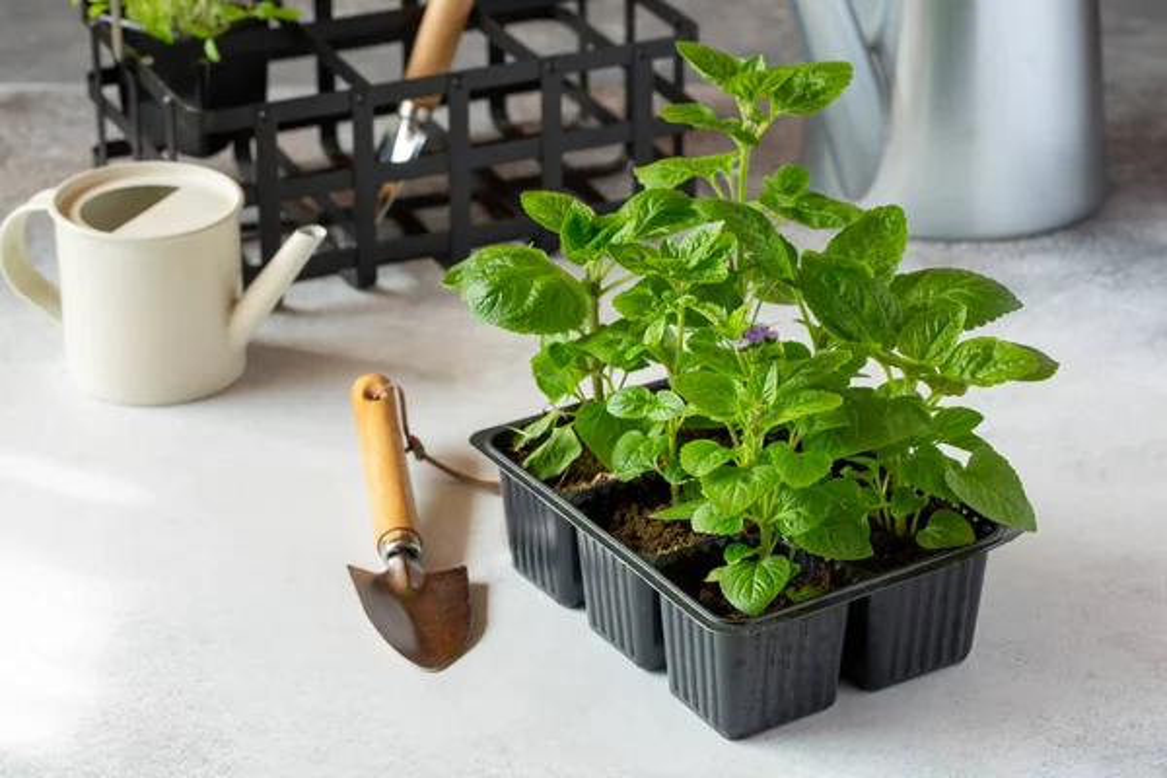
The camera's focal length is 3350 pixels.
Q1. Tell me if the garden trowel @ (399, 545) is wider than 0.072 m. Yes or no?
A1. no

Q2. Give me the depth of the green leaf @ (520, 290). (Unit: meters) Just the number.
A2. 1.370

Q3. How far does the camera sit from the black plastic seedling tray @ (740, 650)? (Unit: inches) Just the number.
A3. 52.8

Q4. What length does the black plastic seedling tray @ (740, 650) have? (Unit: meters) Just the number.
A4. 0.188

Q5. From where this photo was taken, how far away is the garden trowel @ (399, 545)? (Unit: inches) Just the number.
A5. 58.0

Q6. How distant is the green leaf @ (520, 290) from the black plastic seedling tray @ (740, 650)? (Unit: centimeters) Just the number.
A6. 17.2

